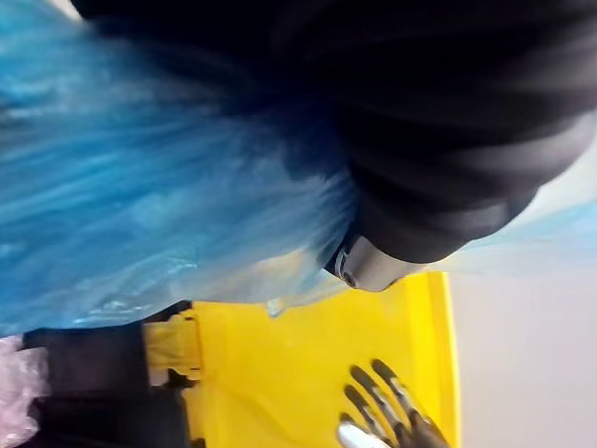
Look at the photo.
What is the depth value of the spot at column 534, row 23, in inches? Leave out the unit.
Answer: 1.5
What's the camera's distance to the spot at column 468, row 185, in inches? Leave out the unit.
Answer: 2.5
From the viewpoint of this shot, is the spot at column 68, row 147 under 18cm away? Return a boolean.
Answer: True
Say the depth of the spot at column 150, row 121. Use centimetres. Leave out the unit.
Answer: 8.2
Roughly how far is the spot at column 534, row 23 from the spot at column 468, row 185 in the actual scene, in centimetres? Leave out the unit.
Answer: 3.2
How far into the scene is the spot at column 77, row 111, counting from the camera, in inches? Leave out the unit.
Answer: 3.1
